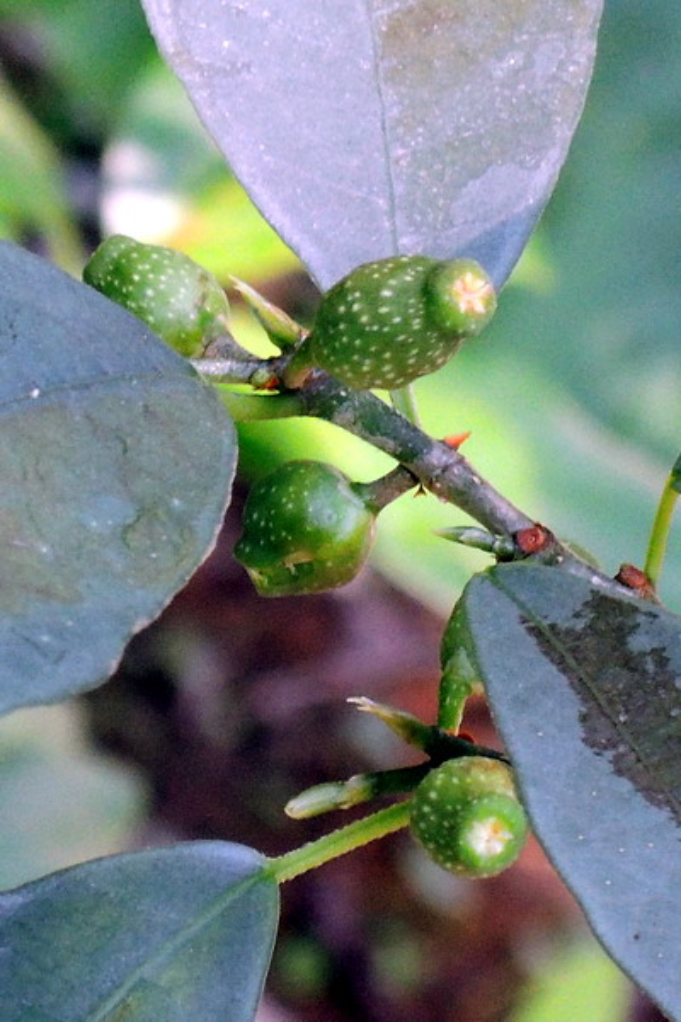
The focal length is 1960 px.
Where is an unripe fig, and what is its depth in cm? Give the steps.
Location: (399, 319)
Endpoints: (312, 355), (491, 283)
Span in the image = sqrt((491 - 312)**2 + (355 - 283)**2) = 193 px
Actual span ~ 1.4 cm
Depth = focal length * actual span / span in the image = 1960 * 1.4 / 193 = 14.2 cm
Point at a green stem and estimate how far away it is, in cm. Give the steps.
Location: (339, 842)
Endpoints: (271, 874), (409, 809)
Span in the image = sqrt((409 - 271)**2 + (874 - 809)**2) = 153 px
Actual span ~ 1.2 cm
Depth = focal length * actual span / span in the image = 1960 * 1.2 / 153 = 15.4 cm
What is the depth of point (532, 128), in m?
0.169
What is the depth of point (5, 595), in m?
0.124
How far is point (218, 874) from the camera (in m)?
0.159
